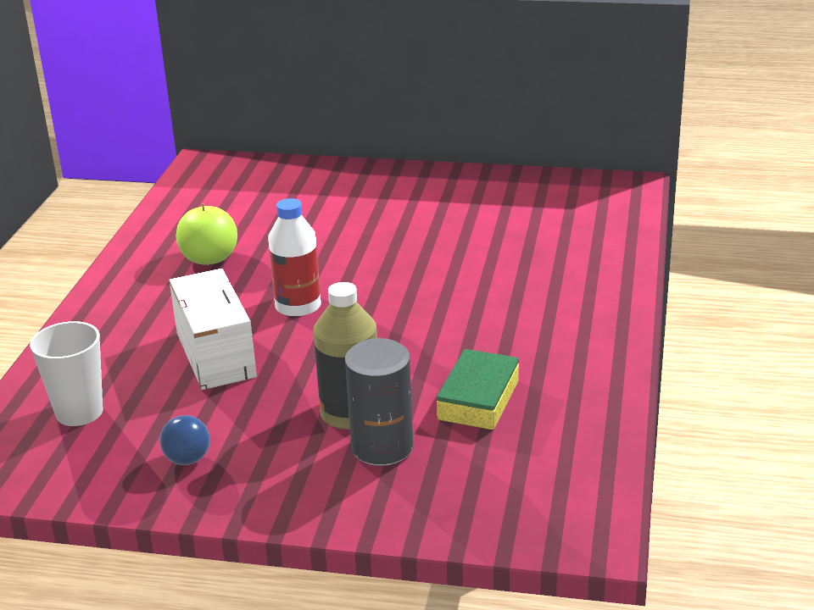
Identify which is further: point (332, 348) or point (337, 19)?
point (337, 19)

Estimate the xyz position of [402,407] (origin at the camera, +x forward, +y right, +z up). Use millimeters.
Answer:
(1372, -5, -105)

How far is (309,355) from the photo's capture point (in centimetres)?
158.9

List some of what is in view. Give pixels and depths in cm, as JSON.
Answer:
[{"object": "sponge", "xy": [477, 389], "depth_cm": 146.1}, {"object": "cup", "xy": [70, 373], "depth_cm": 143.9}]

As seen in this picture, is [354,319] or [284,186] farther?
[284,186]

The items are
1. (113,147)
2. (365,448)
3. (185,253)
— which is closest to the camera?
(365,448)

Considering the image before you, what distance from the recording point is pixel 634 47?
1887 mm

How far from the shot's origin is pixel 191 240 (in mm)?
1742

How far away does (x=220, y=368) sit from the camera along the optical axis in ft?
5.02

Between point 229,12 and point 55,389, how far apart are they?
0.75 meters

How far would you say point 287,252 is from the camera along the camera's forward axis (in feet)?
5.32

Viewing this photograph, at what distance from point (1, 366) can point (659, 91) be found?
4.964ft

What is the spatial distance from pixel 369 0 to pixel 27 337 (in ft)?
4.20

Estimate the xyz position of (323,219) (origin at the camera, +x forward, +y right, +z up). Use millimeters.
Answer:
(1886, -118, 120)

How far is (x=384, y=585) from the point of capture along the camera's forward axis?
2152mm

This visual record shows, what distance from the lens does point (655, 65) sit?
1.89 m

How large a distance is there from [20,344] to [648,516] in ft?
5.99

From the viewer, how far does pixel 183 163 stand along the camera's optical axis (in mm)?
2061
